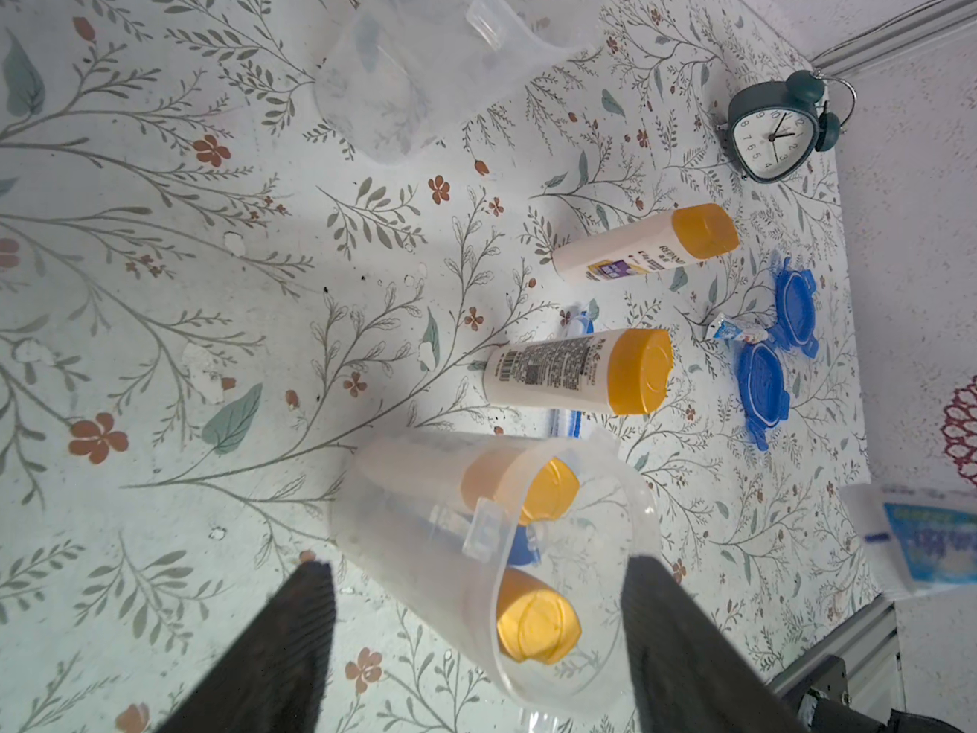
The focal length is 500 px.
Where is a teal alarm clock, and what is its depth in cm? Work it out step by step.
Location: (782, 126)
Opposite edges: (760, 82), (808, 155)
Size in pixels = √((808 - 760)² + (155 - 82)²) = 87 px
True size ≈ 9.3 cm
Depth = focal length · true size / size in pixels = 500 · 9.3 / 87 = 53.4 cm
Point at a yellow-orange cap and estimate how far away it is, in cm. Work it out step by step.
Location: (643, 359)
Opposite edges: (607, 372), (670, 372)
Size in pixels = 670 - 607 = 63 px
True size ≈ 3.0 cm
Depth = focal length · true size / size in pixels = 500 · 3.0 / 63 = 23.8 cm
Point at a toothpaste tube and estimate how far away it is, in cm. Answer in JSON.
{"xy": [722, 331], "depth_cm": 47.5}
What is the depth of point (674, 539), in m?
0.40
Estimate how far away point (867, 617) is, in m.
0.61
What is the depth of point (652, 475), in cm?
39.4
